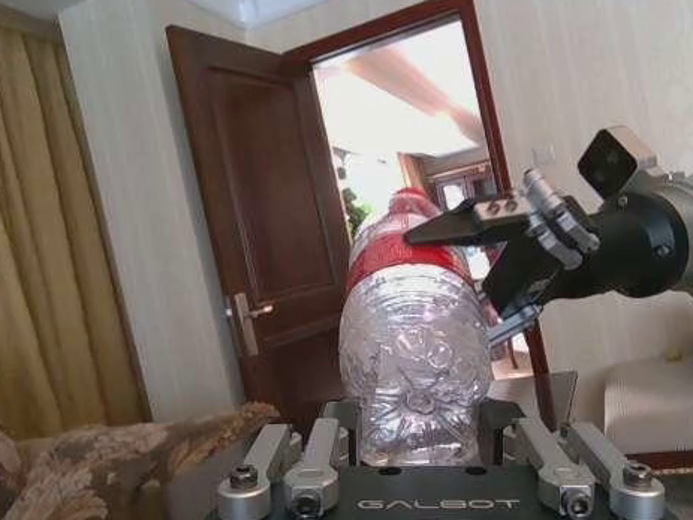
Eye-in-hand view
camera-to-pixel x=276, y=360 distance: 234 cm
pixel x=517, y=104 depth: 252 cm
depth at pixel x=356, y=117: 288 cm
